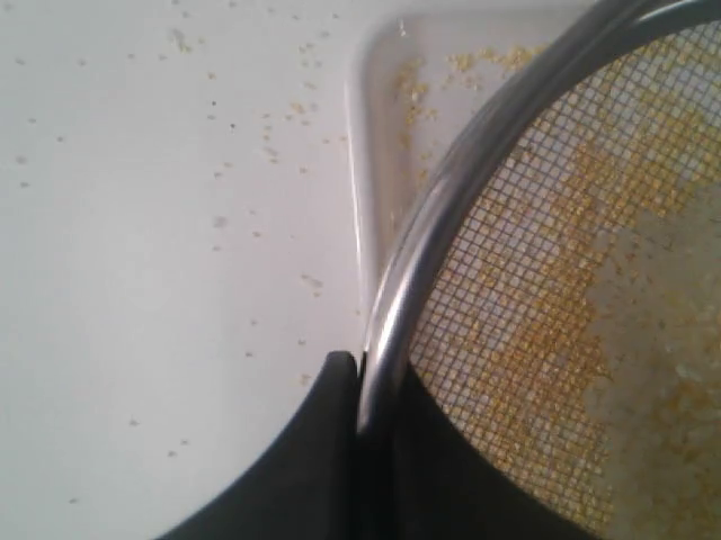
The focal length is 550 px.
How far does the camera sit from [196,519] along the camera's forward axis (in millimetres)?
63

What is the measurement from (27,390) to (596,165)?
0.708 feet

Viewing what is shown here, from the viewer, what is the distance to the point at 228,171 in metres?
0.197

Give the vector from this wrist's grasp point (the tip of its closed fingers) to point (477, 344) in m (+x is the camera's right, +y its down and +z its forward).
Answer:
(0.041, 0.004, 0.080)

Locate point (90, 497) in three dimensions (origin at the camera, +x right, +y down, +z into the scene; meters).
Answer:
(-0.092, 0.087, 0.192)

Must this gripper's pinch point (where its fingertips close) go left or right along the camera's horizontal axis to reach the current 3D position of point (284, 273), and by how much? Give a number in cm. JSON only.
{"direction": "left", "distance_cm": 2.8}

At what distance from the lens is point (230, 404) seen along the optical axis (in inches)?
7.73

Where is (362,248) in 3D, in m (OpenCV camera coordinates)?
(0.001, 0.001, 0.196)

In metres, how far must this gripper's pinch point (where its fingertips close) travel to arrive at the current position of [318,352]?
0.081

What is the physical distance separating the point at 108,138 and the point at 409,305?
0.147 m

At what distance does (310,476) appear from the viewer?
0.072 meters

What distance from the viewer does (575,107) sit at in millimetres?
201

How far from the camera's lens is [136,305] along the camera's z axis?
194 mm

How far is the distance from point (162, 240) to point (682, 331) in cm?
19.0

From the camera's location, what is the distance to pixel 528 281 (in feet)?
0.664

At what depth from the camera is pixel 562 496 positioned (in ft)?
0.654

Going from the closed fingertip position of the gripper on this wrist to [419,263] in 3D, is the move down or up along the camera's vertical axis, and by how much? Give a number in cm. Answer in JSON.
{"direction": "up", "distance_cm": 2.9}

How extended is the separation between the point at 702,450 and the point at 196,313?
189 mm

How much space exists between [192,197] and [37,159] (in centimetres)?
5.3

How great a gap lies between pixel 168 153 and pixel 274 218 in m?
0.043

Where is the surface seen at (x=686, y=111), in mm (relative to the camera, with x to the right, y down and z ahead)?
(122, -49, 208)

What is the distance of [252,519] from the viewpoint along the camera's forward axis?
0.204 feet
